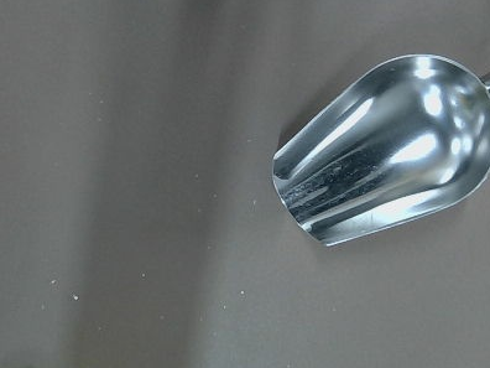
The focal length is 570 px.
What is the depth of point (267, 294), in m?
0.40
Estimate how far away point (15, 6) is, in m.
0.39
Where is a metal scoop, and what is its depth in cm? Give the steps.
Pixel: (405, 144)
Edges: (445, 58), (484, 178)
Apparent size = √((484 − 445)² + (178 − 58)²) = 126 px
Real size ≈ 7.9 cm
Distance from the camera = focal length × real size / apparent size = 570 × 7.9 / 126 = 35.7 cm
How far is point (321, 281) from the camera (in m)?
0.40
